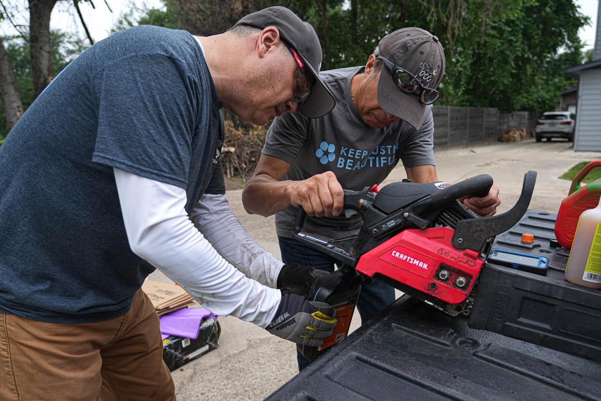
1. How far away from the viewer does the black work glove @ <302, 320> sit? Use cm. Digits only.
133.3
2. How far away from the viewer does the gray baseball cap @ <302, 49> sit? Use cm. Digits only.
129.7
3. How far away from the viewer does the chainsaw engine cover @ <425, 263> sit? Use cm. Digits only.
120.0
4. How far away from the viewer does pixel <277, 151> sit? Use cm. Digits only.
173.3
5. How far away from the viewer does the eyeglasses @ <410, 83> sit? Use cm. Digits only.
158.9
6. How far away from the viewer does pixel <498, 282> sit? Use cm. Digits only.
118.3
